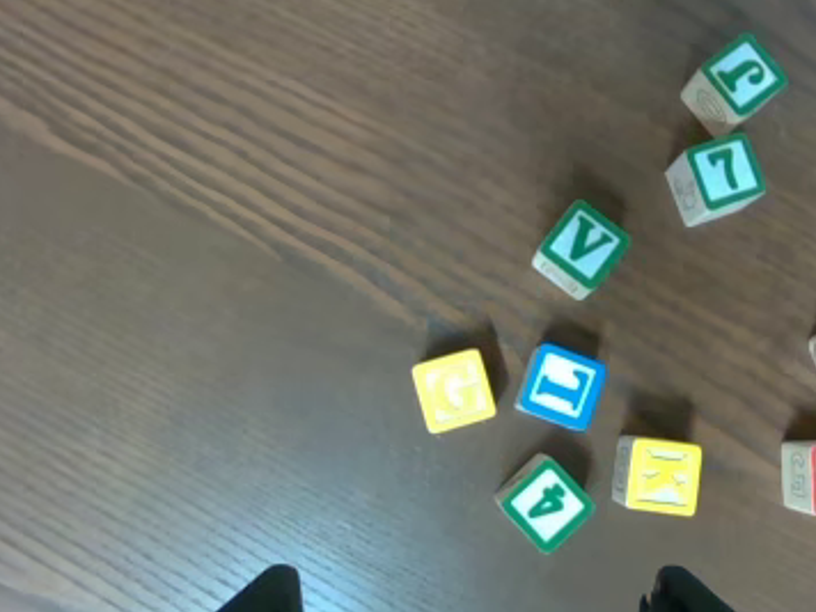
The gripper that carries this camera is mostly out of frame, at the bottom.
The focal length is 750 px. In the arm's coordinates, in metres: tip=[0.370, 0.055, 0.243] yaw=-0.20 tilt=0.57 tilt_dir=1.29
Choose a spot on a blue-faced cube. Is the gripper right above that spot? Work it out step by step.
Blue-faced cube: pixel (567, 377)
Spot straight below the gripper: (437, 478)
Offset right in the picture ≈ 0.054 m
Offset up in the picture ≈ 0.045 m
Picture right, in the arm's axes = (cos(yaw), sin(yaw)) = (cos(-0.20), sin(-0.20)) = (0.980, -0.199)
Picture up, in the arm's axes = (-sin(yaw), cos(yaw)) = (0.199, 0.980)
Move = offset right × picture right + offset up × picture up = 0.054 × (0.980, -0.199) + 0.045 × (0.199, 0.980) = (0.062, 0.033) m
Target = tip + move = (0.370, 0.055) + (0.062, 0.033) = (0.432, 0.088) m
Length of the move = √(0.062² + 0.033²) = 0.070 m
Lined up (within 0.02 m)? 0.070 ≥ 0.02, so no
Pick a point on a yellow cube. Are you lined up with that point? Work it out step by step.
Yellow cube: pixel (454, 395)
Spot straight below the gripper: (437, 478)
Offset right in the picture ≈ 0.007 m
Offset up in the picture ≈ 0.036 m
Picture right, in the arm's axes = (cos(yaw), sin(yaw)) = (cos(-0.20), sin(-0.20)) = (0.980, -0.199)
Picture up, in the arm's axes = (-sin(yaw), cos(yaw)) = (0.199, 0.980)
Move = offset right × picture right + offset up × picture up = 0.007 × (0.980, -0.199) + 0.036 × (0.199, 0.980) = (0.014, 0.034) m
Target = tip + move = (0.370, 0.055) + (0.014, 0.034) = (0.384, 0.089) m
Length of the move = √(0.014² + 0.034²) = 0.037 m
Lined up (within 0.02 m)? 0.037 ≥ 0.02, so no
